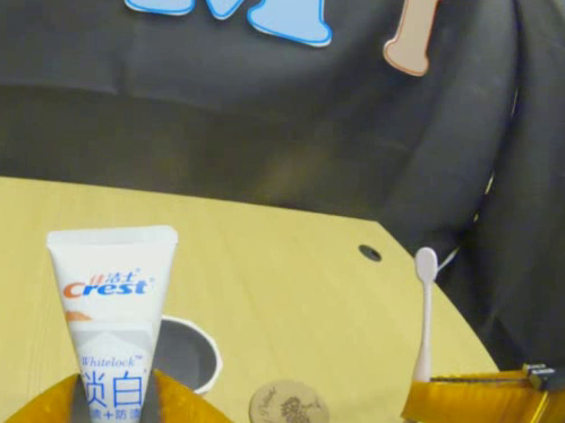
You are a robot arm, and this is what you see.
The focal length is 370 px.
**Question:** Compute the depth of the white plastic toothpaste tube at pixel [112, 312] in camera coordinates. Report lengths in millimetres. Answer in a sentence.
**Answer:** The range from the camera to the white plastic toothpaste tube at pixel [112, 312] is 80 millimeters.

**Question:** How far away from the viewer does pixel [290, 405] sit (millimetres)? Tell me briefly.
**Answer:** The distance from the camera to pixel [290, 405] is 339 millimeters.

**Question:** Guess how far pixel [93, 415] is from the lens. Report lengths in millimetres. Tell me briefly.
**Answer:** Measured from the camera, pixel [93, 415] is 88 millimeters away.

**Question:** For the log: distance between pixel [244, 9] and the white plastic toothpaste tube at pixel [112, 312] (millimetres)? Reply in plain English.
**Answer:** Straight-line distance, pixel [244, 9] to the white plastic toothpaste tube at pixel [112, 312]: 603 millimeters.

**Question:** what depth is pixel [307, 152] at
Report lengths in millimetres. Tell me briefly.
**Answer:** The distance between the lens and pixel [307, 152] is 721 millimeters.

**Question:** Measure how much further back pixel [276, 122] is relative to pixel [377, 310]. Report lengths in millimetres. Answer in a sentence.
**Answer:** The distance from the camera to pixel [276, 122] exceeds that to pixel [377, 310] by 87 millimeters.

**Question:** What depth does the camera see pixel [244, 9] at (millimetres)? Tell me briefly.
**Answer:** Measured from the camera, pixel [244, 9] is 525 millimeters away.

